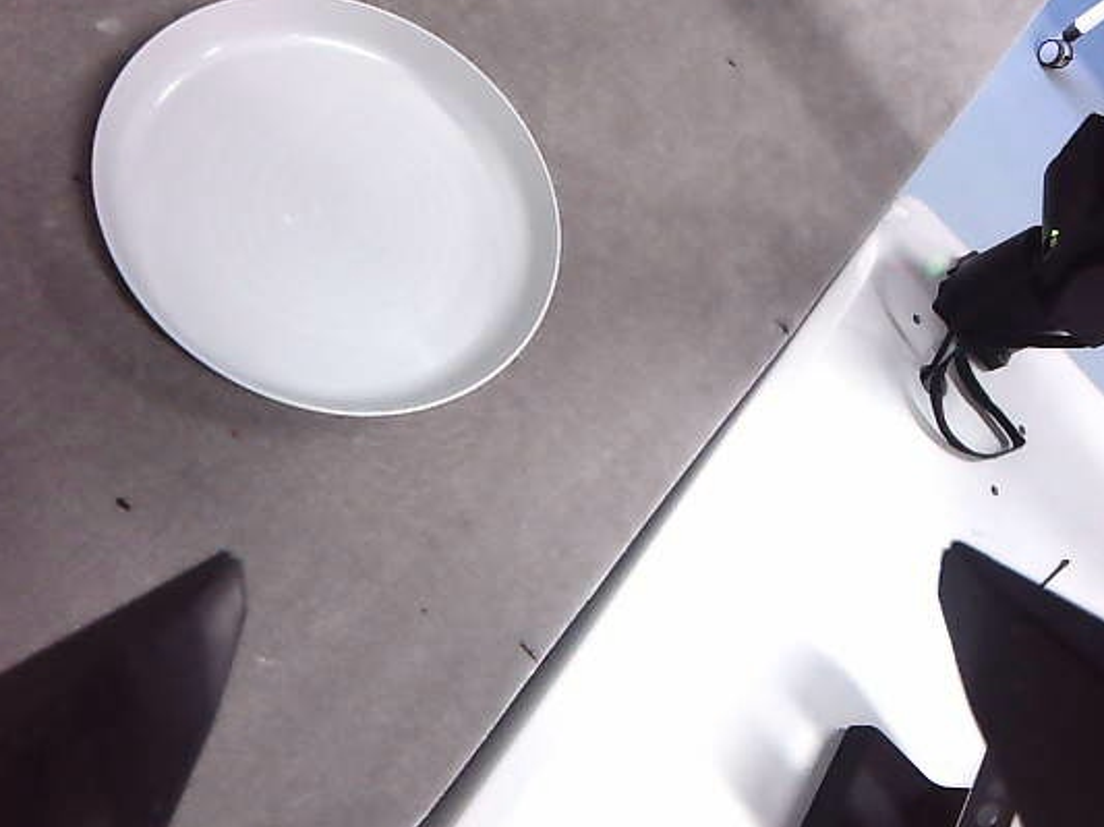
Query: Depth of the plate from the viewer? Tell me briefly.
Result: Roughly 39.3cm from the viewpoint.
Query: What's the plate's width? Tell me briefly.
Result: My estimate is 18.8cm.
